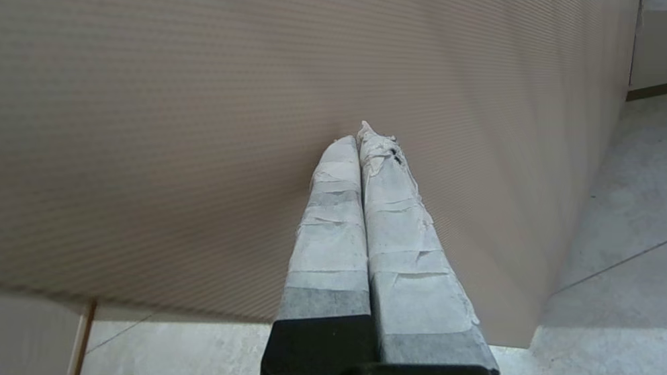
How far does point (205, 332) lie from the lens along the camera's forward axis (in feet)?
3.318

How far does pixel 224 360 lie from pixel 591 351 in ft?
2.329

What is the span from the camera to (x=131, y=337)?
112.0 cm

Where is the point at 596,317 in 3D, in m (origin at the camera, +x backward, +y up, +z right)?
(-0.651, -0.193, 0.392)

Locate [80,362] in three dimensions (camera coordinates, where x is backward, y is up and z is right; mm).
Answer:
(-1175, -480, -694)

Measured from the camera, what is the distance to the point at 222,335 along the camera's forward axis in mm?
984

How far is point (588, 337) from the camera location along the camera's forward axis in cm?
64.7

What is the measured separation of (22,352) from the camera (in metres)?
1.065

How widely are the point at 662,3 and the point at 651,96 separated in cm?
25.9

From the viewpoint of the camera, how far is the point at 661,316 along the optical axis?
2.016 ft

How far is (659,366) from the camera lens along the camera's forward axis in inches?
23.54

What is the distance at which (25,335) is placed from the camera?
1075 mm

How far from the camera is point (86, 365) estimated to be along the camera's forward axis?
1.169 m

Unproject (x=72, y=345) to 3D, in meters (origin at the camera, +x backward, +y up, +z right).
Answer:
(-1.170, -0.433, -0.716)

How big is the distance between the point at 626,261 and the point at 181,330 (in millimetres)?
931
